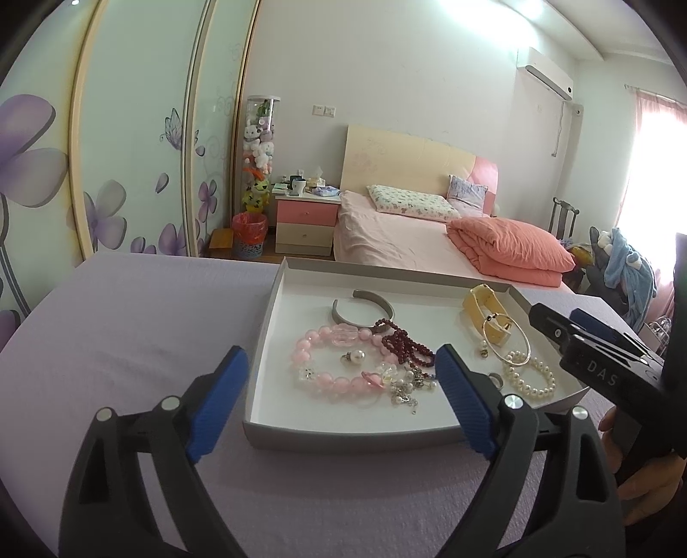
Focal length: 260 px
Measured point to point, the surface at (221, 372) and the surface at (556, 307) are 534 millimetres apart.
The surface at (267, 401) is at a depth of 171 millimetres.
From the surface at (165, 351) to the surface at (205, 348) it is 40 millimetres.
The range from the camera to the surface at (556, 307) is 375 millimetres.
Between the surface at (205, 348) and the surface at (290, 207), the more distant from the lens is the surface at (290, 207).
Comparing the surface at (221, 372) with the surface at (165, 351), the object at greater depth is the surface at (165, 351).
